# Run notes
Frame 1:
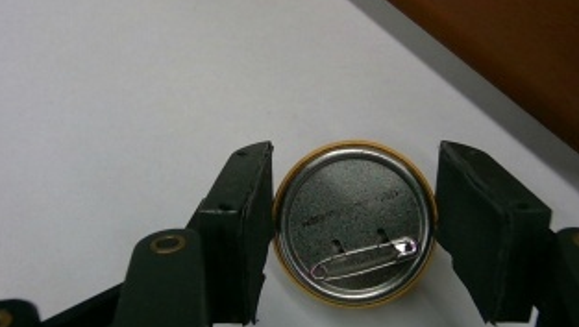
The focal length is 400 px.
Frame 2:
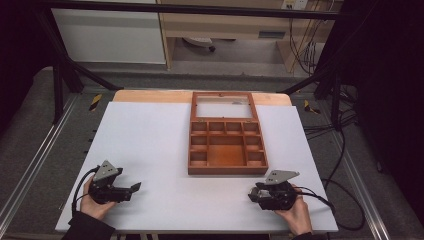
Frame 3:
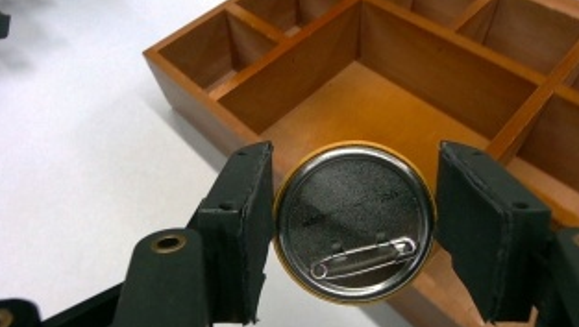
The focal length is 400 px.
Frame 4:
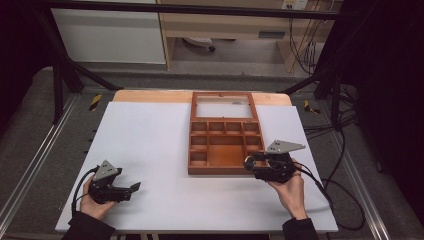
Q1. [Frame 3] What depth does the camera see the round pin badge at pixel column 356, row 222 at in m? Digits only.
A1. 0.093

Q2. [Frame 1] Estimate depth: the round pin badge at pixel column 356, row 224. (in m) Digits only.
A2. 0.092

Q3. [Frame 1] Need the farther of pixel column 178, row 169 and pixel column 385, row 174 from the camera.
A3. pixel column 178, row 169

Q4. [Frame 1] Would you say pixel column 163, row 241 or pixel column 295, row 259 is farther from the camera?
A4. pixel column 295, row 259

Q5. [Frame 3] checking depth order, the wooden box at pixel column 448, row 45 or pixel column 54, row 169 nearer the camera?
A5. wooden box at pixel column 448, row 45

